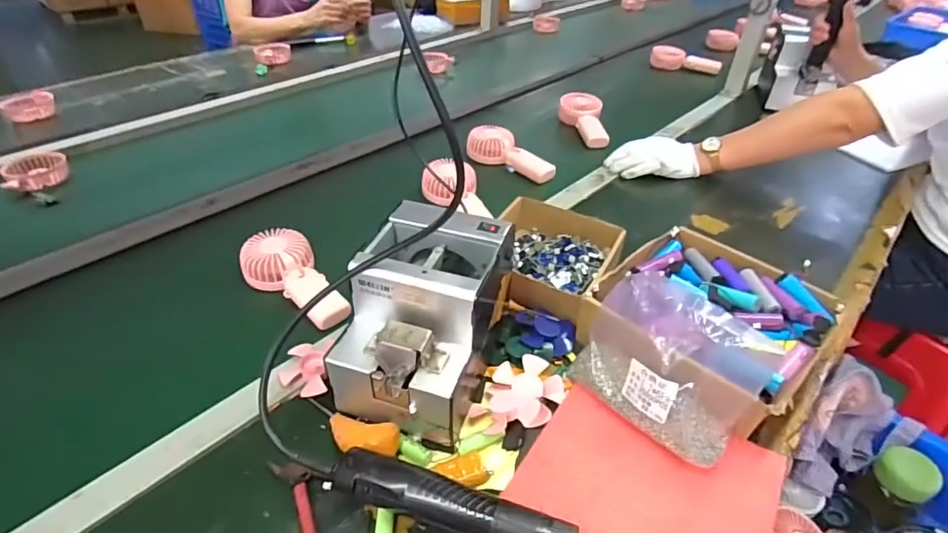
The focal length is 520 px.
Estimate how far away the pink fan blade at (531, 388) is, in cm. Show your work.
Edges: (527, 354), (527, 428)
Real size ≈ 7.5 cm
Size in pixels = 428 - 354 = 74 px
Depth = focal length × real size / size in pixels = 520 × 7.5 / 74 = 52.7 cm
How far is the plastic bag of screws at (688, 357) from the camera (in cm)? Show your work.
Edges: (605, 297), (758, 400)
Real size ≈ 17.2 cm
Size in pixels = √((758 - 605)² + (400 - 297)²) = 184 px
Depth = focal length × real size / size in pixels = 520 × 17.2 / 184 = 48.6 cm
